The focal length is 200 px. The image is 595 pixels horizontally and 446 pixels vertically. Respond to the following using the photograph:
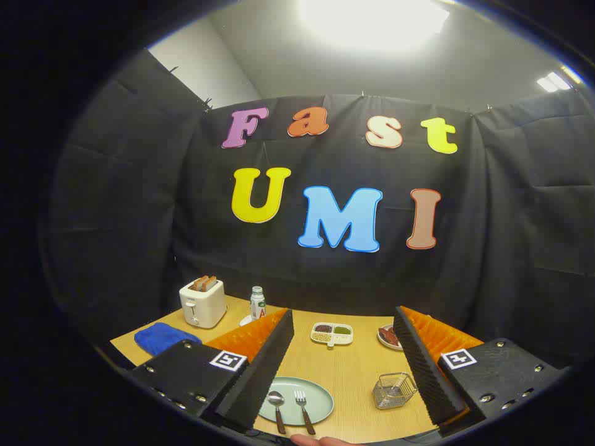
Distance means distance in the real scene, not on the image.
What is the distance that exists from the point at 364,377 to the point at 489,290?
2.291ft

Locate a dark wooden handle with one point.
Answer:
(277,412)

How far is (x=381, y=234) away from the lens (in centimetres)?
81.2

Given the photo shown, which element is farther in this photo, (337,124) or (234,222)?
(234,222)

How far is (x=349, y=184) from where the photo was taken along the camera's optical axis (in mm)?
872

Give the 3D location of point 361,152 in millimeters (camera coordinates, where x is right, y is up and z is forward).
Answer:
(283, 384, 869)

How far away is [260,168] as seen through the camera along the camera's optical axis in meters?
1.039

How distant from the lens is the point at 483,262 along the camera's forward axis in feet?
2.028

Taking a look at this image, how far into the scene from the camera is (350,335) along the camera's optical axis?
2.078 feet

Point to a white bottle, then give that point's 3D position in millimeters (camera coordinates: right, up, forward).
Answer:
(257, 303), at (-159, -329, 683)

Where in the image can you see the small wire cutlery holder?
(393, 390)

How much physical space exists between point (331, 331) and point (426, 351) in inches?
28.61

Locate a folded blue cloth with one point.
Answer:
(165, 338)

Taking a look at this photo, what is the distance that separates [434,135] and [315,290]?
1.056 m

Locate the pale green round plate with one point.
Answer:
(314, 396)

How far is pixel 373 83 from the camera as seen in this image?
3.911 ft

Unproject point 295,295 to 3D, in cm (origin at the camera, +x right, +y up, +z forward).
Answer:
(-2.2, -39.1, 91.4)

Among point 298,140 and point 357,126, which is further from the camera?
point 298,140

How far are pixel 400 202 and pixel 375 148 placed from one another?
31.7 centimetres

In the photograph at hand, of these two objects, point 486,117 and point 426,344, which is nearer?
point 426,344

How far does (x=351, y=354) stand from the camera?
1.691ft

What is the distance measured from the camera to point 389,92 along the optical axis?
46.28 inches
